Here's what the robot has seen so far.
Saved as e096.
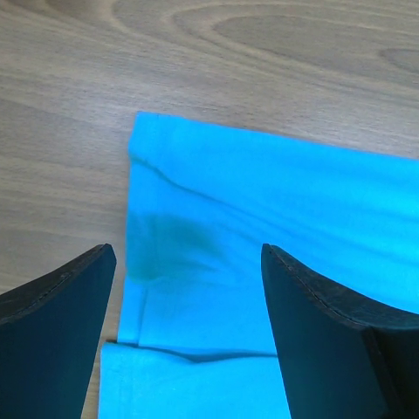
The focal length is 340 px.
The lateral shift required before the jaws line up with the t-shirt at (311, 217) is 7 centimeters to the right.
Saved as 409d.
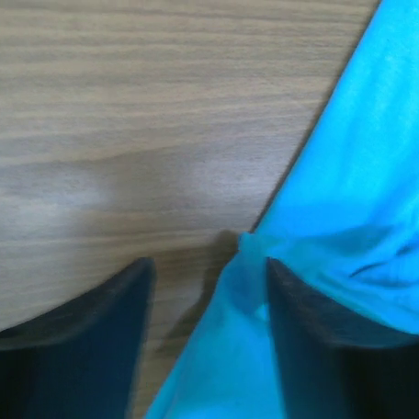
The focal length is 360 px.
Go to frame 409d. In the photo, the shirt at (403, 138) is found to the right of the gripper.
